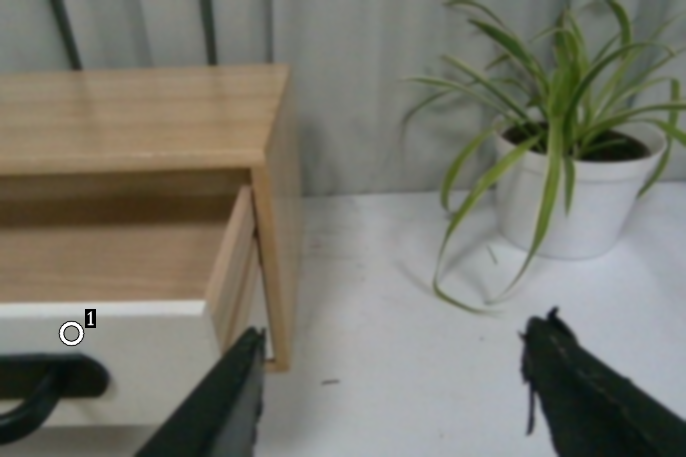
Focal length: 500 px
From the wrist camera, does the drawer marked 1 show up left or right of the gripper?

left

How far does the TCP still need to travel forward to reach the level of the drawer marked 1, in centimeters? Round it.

9 cm

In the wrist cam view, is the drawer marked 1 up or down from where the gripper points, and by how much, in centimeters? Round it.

9 cm down

